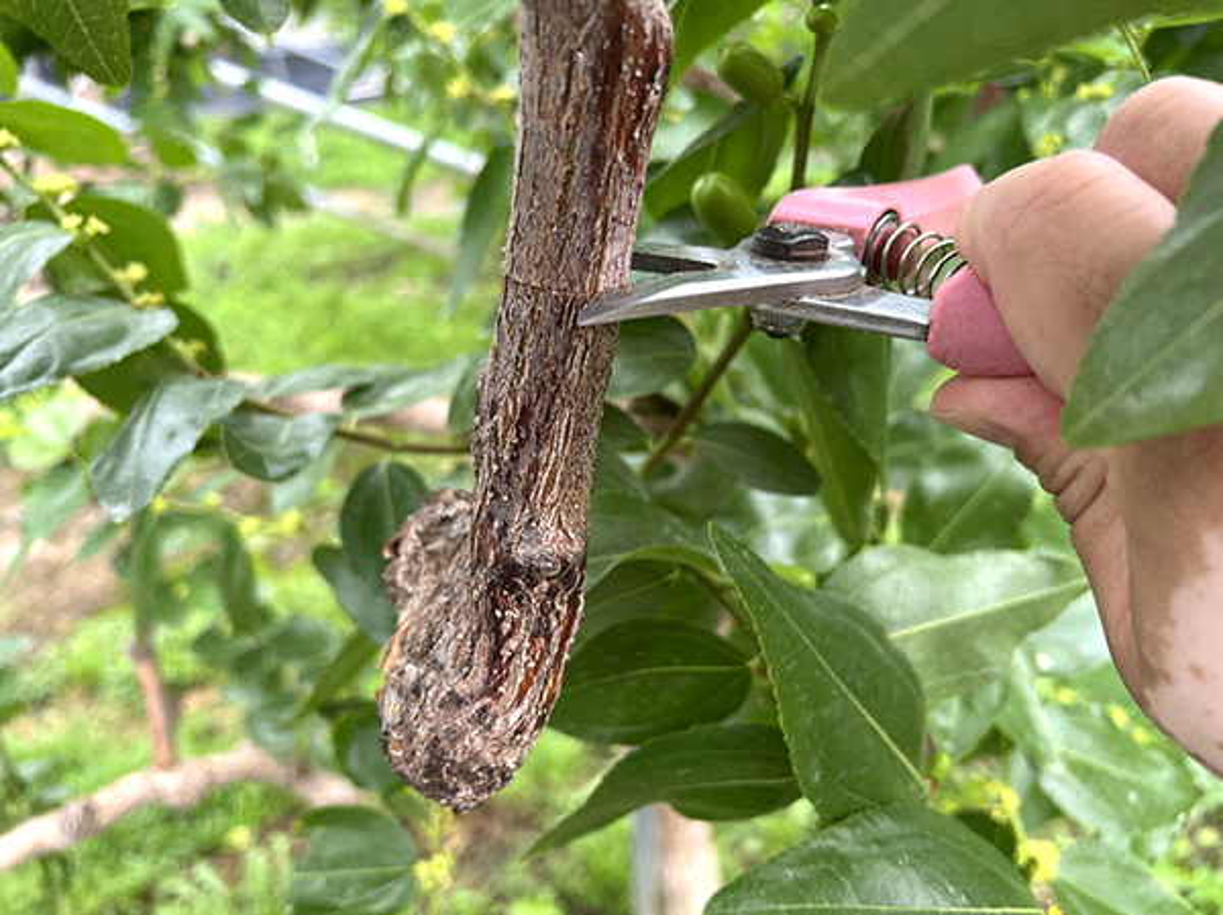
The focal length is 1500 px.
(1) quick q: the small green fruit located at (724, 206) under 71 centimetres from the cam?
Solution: yes
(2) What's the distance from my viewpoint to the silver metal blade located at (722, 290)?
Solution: 23.4 centimetres
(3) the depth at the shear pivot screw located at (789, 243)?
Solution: 25.2 centimetres
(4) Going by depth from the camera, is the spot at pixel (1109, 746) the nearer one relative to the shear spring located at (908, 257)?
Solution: no
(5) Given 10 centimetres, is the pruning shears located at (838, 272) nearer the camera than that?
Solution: no
